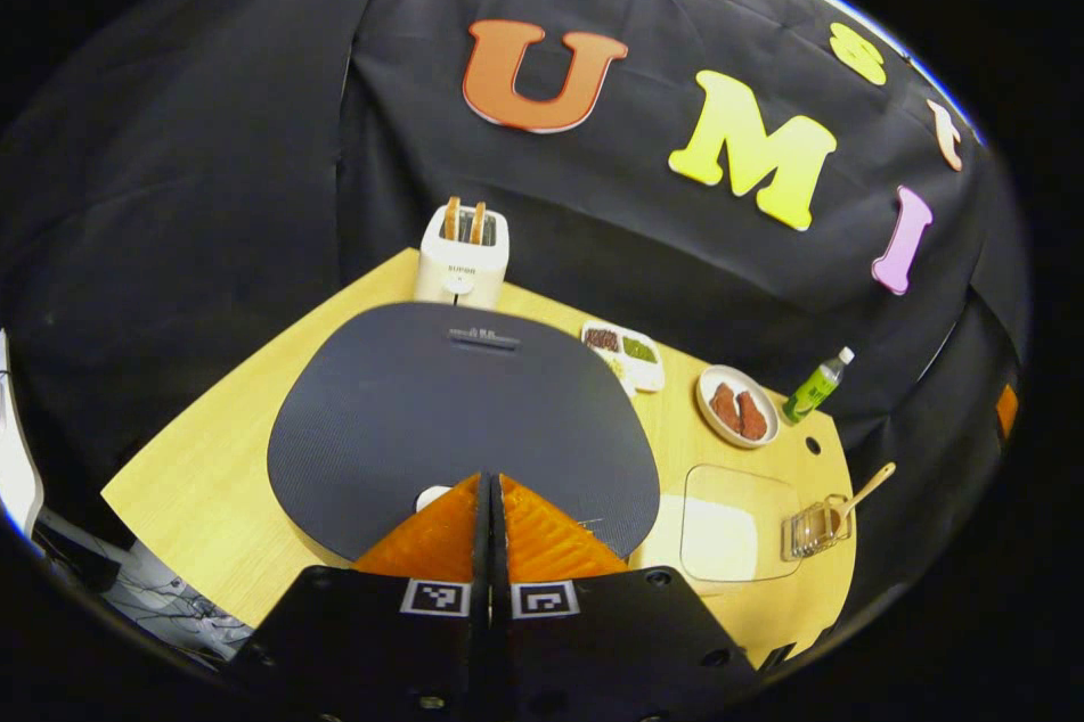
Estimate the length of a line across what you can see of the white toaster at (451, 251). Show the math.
Actual size ≈ 10.8 cm
Edges: (420, 247), (507, 259)
Apparent size = √((507 - 420)² + (259 - 247)²) = 88 px
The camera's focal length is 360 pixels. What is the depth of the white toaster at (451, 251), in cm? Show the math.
Distance from the camera = focal length × actual size / apparent size = 360 × 10.8 / 88 = 44.2 cm
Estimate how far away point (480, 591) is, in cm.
6.7
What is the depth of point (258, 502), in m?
0.244
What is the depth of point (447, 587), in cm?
6.3
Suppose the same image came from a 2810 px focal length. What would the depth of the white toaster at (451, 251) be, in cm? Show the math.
Distance from the camera = focal length × actual size / apparent size = 2810 × 10.8 / 88 = 344.9 cm
